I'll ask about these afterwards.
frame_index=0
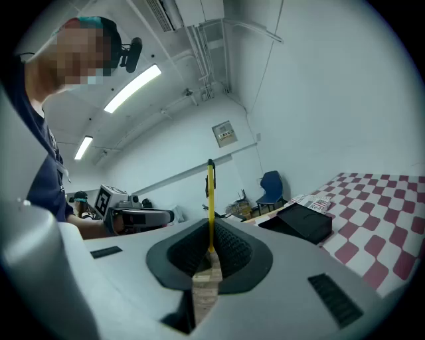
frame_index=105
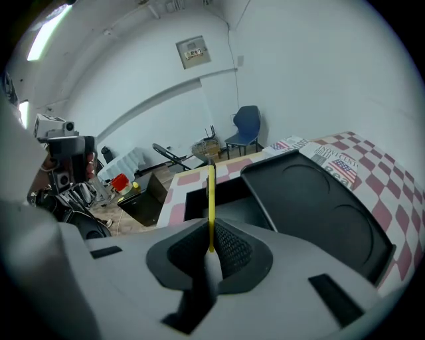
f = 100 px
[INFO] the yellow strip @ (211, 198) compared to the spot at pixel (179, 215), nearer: The yellow strip @ (211, 198)
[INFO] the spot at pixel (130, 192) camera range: 0.93 m
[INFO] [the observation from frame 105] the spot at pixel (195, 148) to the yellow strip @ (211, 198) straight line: 1.93 m
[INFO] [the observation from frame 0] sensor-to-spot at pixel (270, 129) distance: 1.52 m
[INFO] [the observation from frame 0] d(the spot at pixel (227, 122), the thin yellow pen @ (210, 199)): 2.52 m
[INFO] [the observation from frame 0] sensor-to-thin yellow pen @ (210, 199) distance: 0.11 m
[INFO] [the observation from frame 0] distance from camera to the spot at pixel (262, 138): 1.97 m
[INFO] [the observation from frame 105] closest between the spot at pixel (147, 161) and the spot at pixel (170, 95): The spot at pixel (170, 95)
